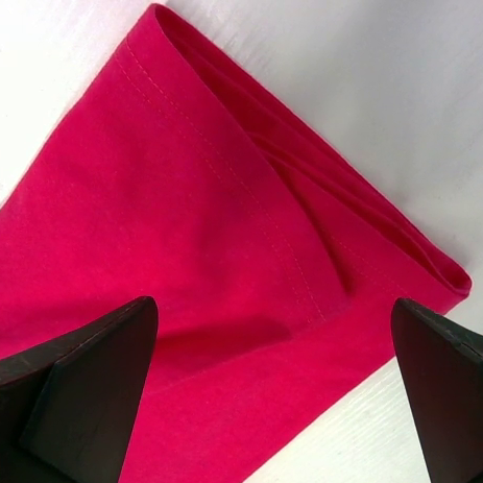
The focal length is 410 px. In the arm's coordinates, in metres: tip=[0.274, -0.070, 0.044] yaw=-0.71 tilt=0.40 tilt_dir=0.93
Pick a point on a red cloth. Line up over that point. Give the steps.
Red cloth: at (179, 190)
Where the gripper would land: (269, 253)
Gap right in the picture ≈ -0.038 m
Gap up in the picture ≈ 0.028 m
Picture right, in the arm's axes = (cos(yaw), sin(yaw)) = (cos(-0.71), sin(-0.71)) = (0.758, -0.652)
Picture up, in the arm's axes = (-sin(yaw), cos(yaw)) = (0.652, 0.758)
Move = gap right * picture right + gap up * picture up = -0.038 * (0.758, -0.652) + 0.028 * (0.652, 0.758) = (-0.011, 0.046) m
New position = tip + move = (0.274, -0.070) + (-0.011, 0.046) = (0.263, -0.024) m
Distance to move = sqrt((-0.011)^2 + 0.046^2) = 0.047 m
Lined up before the move (within 0.02 m)? 0.047 >= 0.02, so no
